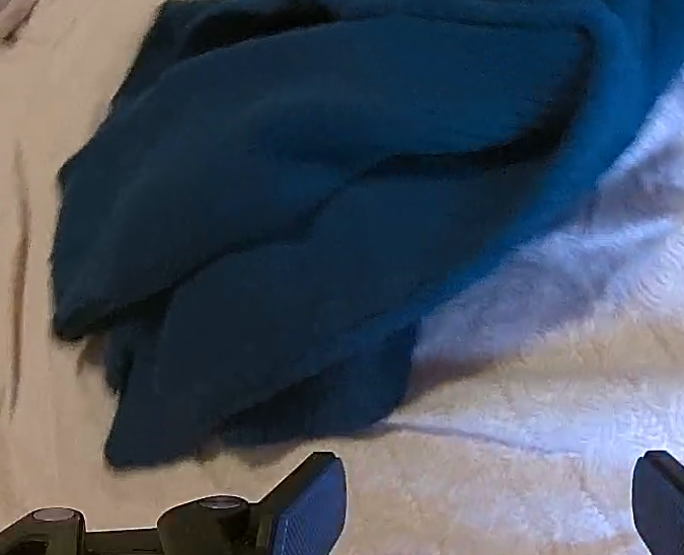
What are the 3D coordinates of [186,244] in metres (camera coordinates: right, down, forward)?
(-0.081, -0.017, 0.390)

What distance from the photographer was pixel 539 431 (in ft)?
0.901

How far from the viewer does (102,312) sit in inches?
16.68

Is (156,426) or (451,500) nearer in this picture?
(451,500)

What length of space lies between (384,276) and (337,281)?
0.024 metres

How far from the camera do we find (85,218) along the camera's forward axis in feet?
1.544

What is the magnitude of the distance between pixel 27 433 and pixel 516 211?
332 millimetres

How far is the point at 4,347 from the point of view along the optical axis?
500 millimetres

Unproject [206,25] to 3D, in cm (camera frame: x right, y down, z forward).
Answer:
(-9.0, -15.7, 45.8)

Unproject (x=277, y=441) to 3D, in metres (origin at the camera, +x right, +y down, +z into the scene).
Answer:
(-0.030, 0.072, 0.331)

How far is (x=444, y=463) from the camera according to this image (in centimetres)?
28.9

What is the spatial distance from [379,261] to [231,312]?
82 mm

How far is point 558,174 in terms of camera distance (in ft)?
0.934

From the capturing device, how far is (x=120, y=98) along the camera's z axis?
51.7cm

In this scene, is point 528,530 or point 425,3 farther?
point 425,3

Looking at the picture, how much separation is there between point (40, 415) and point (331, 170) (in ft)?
0.805

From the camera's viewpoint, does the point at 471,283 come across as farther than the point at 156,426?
No

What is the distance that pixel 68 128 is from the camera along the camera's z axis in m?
0.558

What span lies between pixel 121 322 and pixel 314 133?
0.162 meters

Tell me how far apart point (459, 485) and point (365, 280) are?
0.095m

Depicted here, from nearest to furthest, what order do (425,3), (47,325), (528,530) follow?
1. (528,530)
2. (425,3)
3. (47,325)

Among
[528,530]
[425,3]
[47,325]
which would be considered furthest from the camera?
[47,325]

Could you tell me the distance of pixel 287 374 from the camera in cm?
32.9
